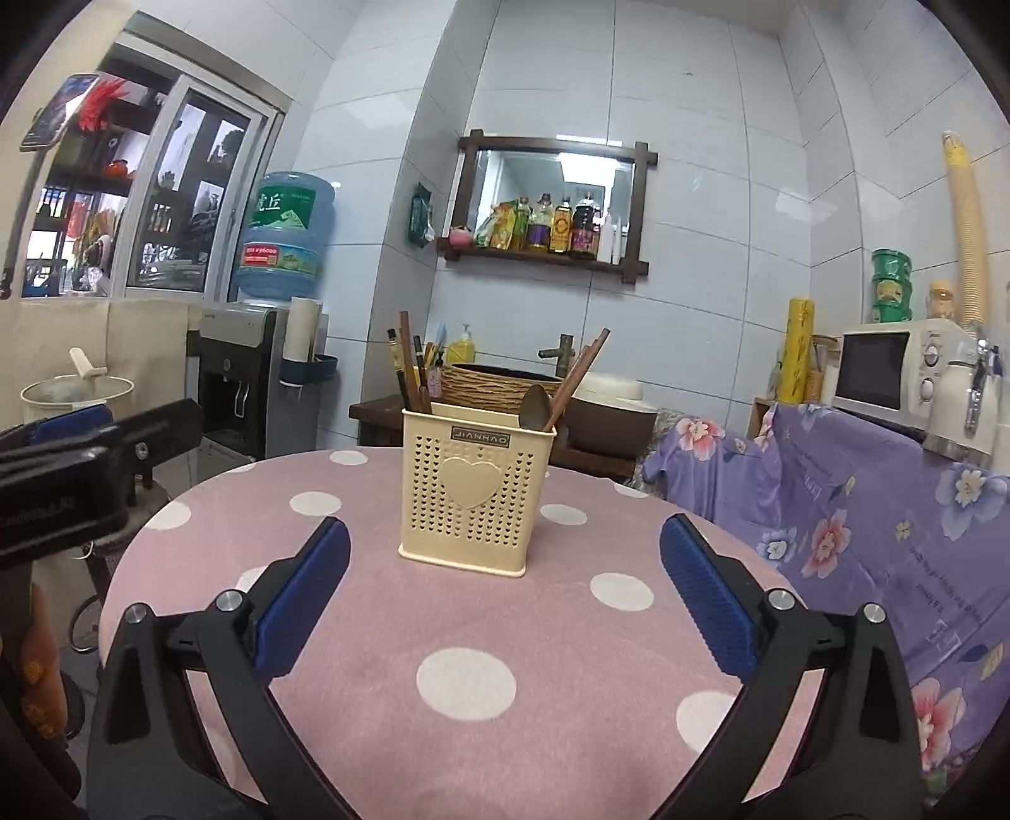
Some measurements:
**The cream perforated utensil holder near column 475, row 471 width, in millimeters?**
130 mm

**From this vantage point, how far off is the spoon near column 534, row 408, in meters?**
0.381 m

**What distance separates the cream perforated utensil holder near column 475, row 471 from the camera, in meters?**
0.353 m

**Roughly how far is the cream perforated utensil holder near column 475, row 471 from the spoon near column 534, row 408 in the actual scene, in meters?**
0.086 m

